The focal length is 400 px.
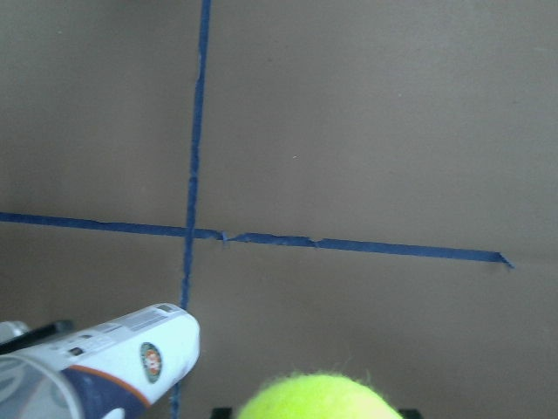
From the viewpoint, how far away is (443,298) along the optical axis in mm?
388

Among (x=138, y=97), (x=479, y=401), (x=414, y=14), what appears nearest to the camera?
(x=479, y=401)

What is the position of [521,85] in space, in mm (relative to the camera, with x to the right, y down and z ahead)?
(235, -119, 391)

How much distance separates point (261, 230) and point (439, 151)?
19.4 cm

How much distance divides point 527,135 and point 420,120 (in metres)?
0.101

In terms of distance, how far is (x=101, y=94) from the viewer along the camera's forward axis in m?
0.445

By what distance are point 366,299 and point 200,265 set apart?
0.566ft

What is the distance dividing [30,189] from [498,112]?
50.0 centimetres

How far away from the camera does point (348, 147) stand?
1.340 feet

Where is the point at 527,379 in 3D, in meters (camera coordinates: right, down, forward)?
(0.230, 0.159, 0.374)

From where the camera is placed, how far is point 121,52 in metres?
0.446

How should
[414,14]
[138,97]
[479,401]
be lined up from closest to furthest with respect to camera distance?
1. [479,401]
2. [414,14]
3. [138,97]

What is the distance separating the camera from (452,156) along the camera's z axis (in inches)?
15.55

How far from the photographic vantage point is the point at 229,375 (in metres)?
0.409

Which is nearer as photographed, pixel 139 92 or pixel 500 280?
pixel 500 280

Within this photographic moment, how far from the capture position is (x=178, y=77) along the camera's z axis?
436 millimetres

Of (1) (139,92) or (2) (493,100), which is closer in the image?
(2) (493,100)

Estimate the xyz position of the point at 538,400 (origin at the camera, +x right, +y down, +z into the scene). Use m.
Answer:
(0.240, 0.178, 0.372)

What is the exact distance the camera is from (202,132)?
0.428 m

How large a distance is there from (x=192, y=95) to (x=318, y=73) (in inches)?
5.36

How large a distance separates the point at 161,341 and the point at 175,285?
9.8 centimetres

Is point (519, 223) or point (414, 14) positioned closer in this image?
point (519, 223)

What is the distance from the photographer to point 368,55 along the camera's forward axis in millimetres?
412
